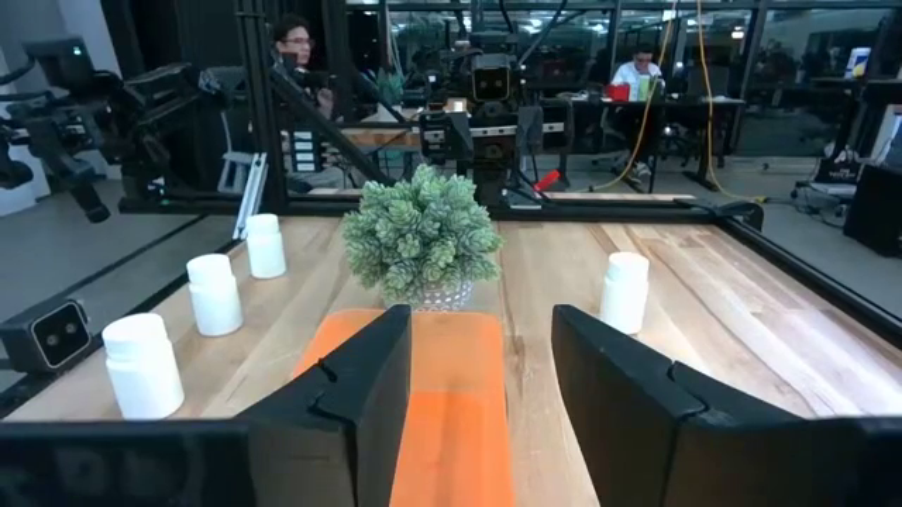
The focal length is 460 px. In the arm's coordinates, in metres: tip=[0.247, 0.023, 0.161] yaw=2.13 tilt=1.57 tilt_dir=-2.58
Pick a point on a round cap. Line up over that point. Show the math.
Round cap: pixel (627, 265)
Where the gripper would land: below the image
Gap right in the image ~ 0.150 m
Gap up in the image ~ 0.296 m
Image right, in the arm's axes = (cos(yaw), sin(yaw)) = (cos(2.13), sin(2.13)) = (-0.531, 0.848)
Image up, in the arm's axes = (-sin(yaw), cos(yaw)) = (-0.848, -0.531)
Move = gap right * image right + gap up * image up = 0.150 * (-0.531, 0.848) + 0.296 * (-0.848, -0.531) = (-0.331, -0.030) m
Goal = tip + move = (0.247, 0.023) + (-0.331, -0.030) = (-0.084, -0.007) m
Length of the move = sqrt((-0.331)**2 + (-0.030)**2) = 0.332 m
Already lined up (within 0.02 m)? 0.332 >= 0.02, so no
